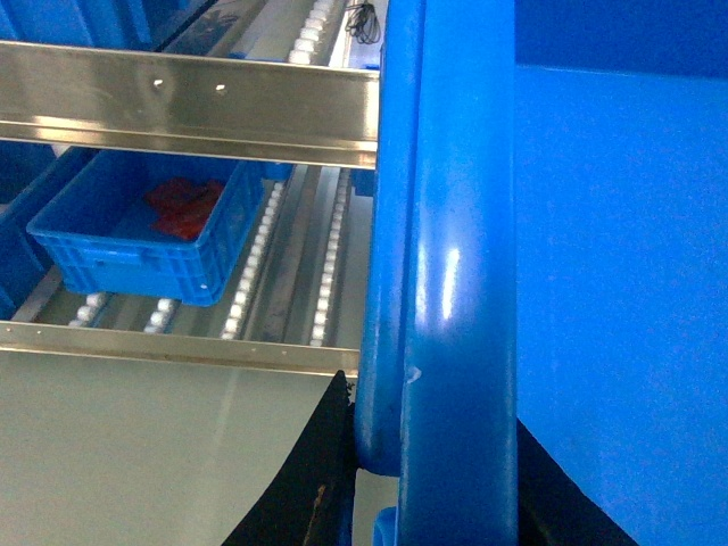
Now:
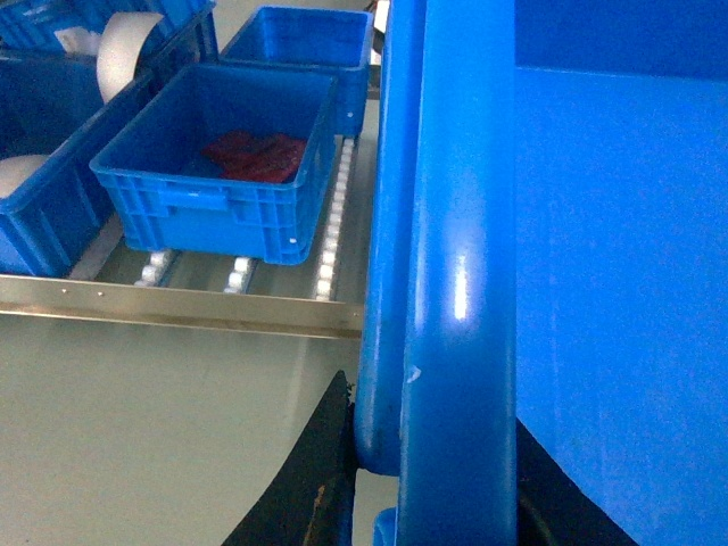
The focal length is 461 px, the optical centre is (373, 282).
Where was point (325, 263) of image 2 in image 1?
[237, 303]
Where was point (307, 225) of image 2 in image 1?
[219, 272]
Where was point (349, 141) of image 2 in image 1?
[279, 185]
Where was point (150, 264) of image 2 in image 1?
[86, 304]
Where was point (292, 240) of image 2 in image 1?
[204, 286]
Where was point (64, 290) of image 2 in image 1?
[8, 329]
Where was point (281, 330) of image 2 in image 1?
[197, 361]
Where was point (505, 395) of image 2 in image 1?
on the gripper
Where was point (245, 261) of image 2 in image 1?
[167, 301]
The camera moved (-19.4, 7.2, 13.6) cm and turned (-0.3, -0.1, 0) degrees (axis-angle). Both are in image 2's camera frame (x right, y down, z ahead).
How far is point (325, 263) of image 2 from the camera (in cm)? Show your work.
Same point in image 1: (237, 303)
Lens distortion: small
With the camera's turn undone = (237, 303) rotated by (0.3, 0.1, 0) degrees = (238, 301)
Disparity in x = 238 − 325 = -87 px
Pixels from centre = 238 − 373 = -135 px
Depth = (focal length × move right − pixels from centre × move ahead) / disparity = (461 × (-19.4) − (-135) × 13.6) / (-87) = (-8943.4 − (-1836)) / (-87) = -7107.4 / (-87) = 81.7 cm
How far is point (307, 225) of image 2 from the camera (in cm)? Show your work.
Same point in image 1: (219, 272)
Lens distortion: small
With the camera's turn undone = (219, 272) rotated by (0.3, 0.1, 0) degrees = (220, 270)
Disparity in x = 220 − 307 = -87 px
Pixels from centre = 220 − 373 = -153 px
Depth = (focal length × move right − pixels from centre × move ahead) / disparity = (461 × (-19.4) − (-153) × 13.6) / (-87) = (-8943.4 − (-2080.8)) / (-87) = -6862.6 / (-87) = 78.9 cm
